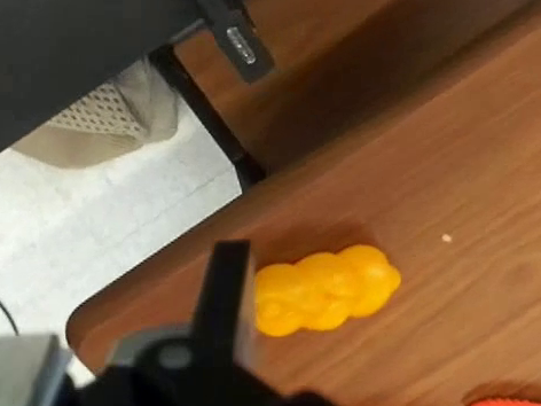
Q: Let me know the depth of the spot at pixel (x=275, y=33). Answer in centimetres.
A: 114 centimetres
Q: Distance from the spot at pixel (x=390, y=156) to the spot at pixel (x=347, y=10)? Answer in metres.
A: 0.75 metres
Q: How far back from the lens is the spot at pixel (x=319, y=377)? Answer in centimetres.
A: 47 centimetres
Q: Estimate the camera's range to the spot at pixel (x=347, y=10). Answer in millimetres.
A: 1126 millimetres
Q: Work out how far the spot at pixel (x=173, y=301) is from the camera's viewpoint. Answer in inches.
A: 17 inches
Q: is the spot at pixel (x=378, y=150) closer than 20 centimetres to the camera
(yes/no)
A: no
